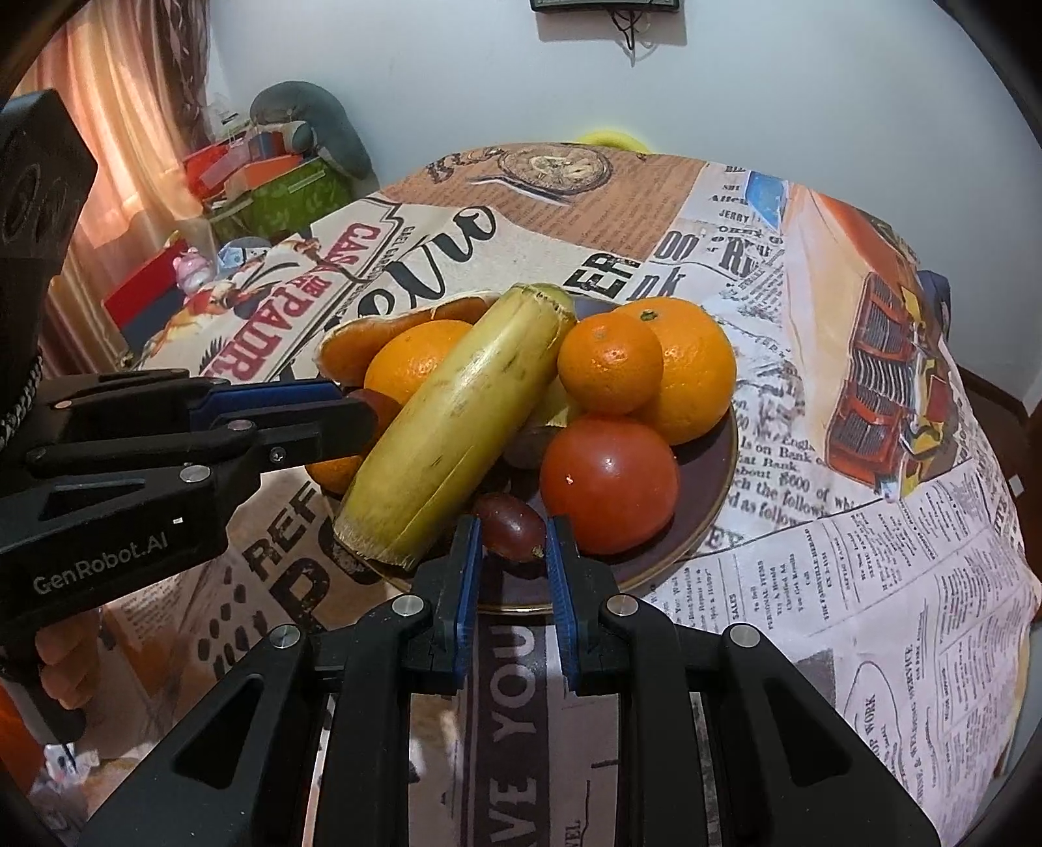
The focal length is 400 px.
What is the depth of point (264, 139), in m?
0.937
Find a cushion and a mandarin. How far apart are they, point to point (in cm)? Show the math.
Cushion: pixel (338, 131), depth ≈ 103.8 cm
Mandarin: pixel (609, 362), depth ≈ 11.7 cm
Offset in the image plane ≈ 121.7 cm
Depth offset = 103.8 - 11.7 = 92.1 cm
Straight-line distance = sqrt(offset in the image plane^2 + depth offset^2) = sqrt(121.7^2 + 92.1^2) = 152.6 cm
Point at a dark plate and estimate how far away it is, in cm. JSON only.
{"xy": [710, 515], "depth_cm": 12.9}
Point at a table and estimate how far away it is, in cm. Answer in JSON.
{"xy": [847, 522], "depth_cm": 12.9}
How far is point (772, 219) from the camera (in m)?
0.294
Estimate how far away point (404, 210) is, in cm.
37.7
